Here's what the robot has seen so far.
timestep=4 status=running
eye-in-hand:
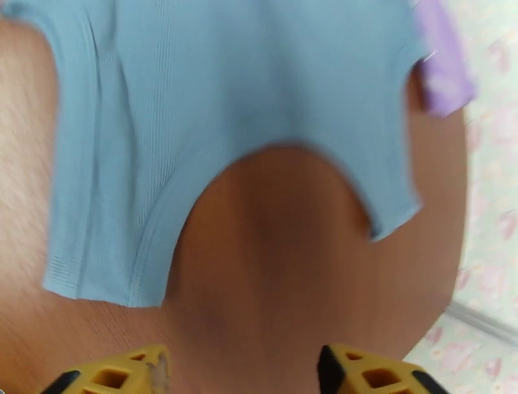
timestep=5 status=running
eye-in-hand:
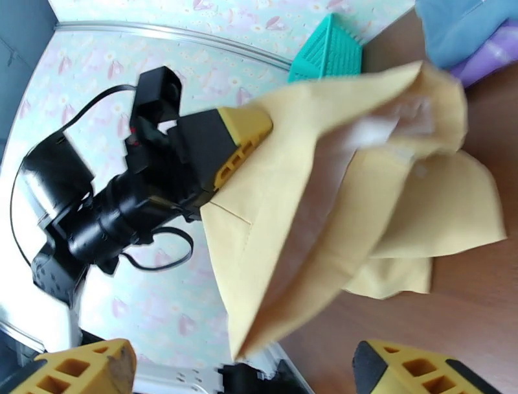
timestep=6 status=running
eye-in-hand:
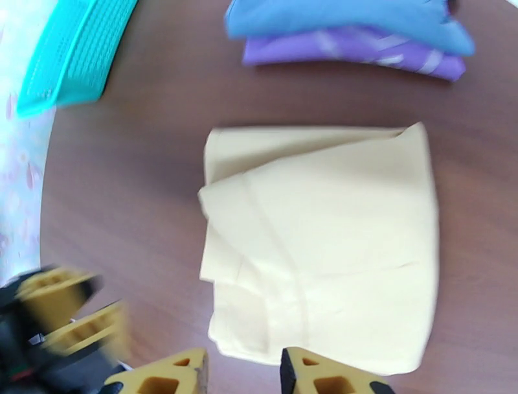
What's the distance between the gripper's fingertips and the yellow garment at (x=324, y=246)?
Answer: 147 mm
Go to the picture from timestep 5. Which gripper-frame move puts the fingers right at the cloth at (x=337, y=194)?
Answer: Right: 46 mm, up: 25 mm, forward: 84 mm
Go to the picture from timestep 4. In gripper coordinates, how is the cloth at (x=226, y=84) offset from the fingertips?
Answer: Left: 17 mm, up: 86 mm, forward: 101 mm
